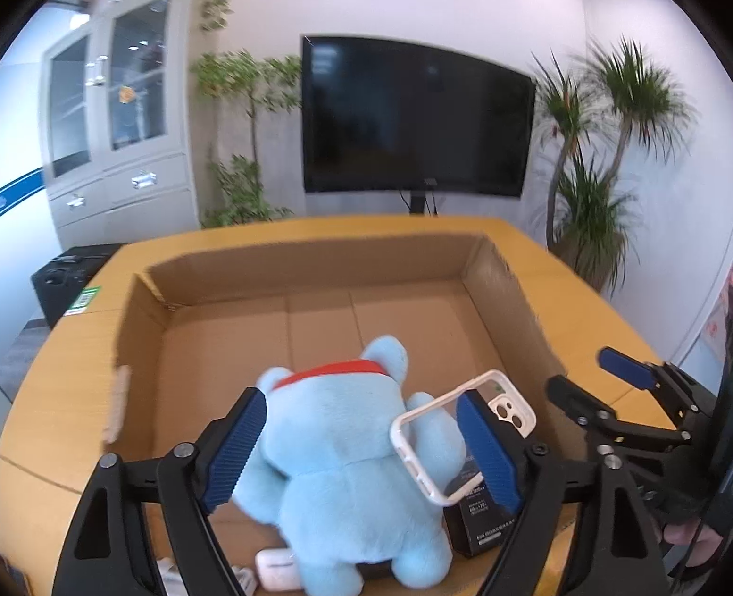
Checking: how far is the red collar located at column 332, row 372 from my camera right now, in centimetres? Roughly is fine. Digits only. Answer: 22
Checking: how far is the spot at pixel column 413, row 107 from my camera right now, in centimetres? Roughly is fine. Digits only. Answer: 98
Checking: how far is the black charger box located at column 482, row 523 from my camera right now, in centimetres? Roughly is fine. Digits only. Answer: 17
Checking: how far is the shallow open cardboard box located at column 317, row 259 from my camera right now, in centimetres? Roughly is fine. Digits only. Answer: 35
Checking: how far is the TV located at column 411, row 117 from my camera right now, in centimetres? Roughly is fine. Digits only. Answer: 101
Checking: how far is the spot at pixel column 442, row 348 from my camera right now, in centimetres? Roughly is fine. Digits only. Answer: 34
